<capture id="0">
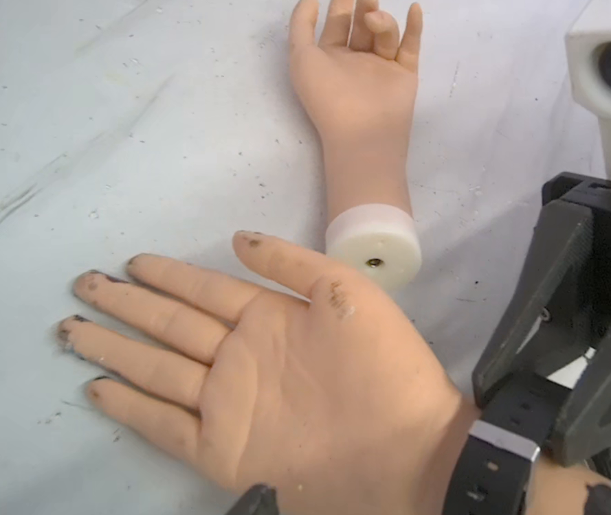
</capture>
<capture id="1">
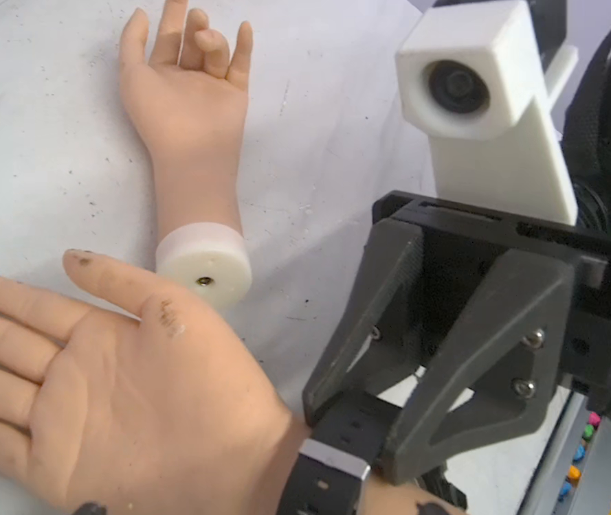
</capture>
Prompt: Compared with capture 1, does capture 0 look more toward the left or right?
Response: Left

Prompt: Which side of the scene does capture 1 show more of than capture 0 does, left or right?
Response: Right

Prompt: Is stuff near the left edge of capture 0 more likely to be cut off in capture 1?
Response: Yes

